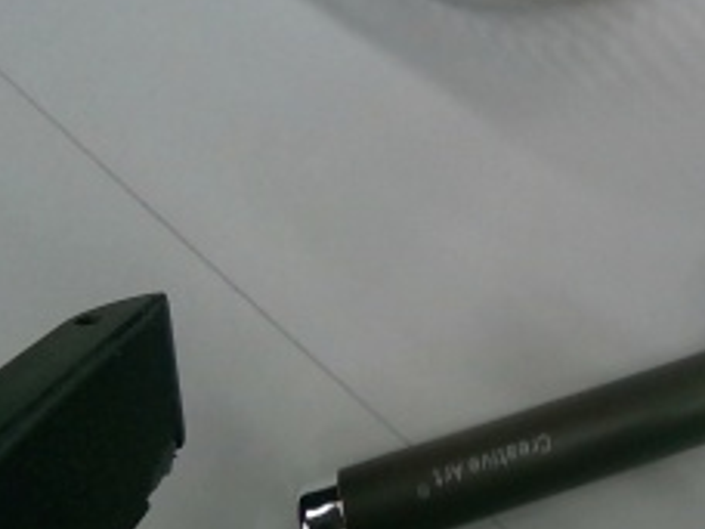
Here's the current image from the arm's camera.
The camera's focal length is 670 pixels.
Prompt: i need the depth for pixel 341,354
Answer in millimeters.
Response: Estimated at 165 mm.

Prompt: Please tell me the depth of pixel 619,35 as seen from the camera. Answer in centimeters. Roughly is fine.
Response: Around 17 cm.

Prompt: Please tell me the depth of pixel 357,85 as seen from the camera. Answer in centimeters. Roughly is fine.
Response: The depth is 18 cm.

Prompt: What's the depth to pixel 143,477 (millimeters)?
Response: It's roughly 86 mm from the lens.

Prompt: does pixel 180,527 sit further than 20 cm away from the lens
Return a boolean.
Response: false

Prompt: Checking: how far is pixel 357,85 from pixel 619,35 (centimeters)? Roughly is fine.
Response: Straight line: 7 cm.

